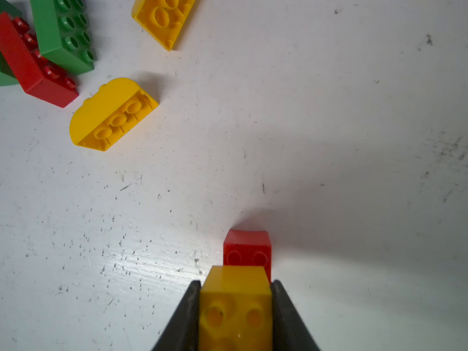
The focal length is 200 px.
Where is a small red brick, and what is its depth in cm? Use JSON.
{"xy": [246, 247], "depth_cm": 13.0}
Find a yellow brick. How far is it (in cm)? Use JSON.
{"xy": [235, 309], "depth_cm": 7.7}
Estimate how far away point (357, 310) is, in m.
0.160
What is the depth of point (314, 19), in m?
0.171
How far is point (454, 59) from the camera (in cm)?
16.1
